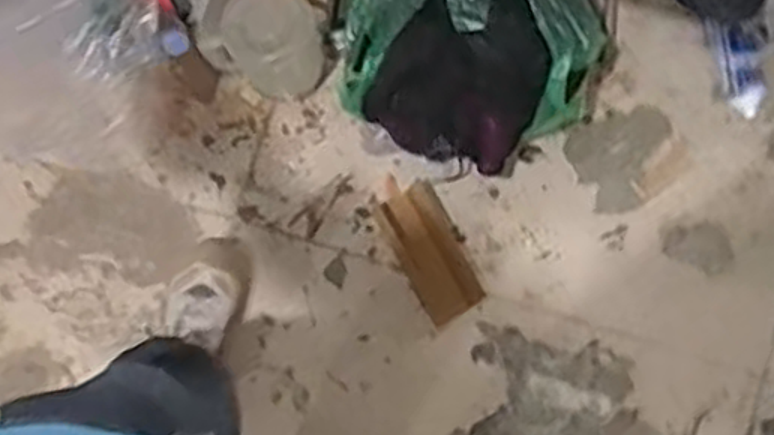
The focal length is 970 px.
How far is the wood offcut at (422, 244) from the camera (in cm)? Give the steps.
Edges: (390, 178), (462, 315)
Physical span ≈ 22.7 cm
Span in pixels = √((462 − 390)² + (315 − 178)²) = 155 px
Depth = focal length × physical span / span in pixels = 970 × 22.7 / 155 = 142.1 cm
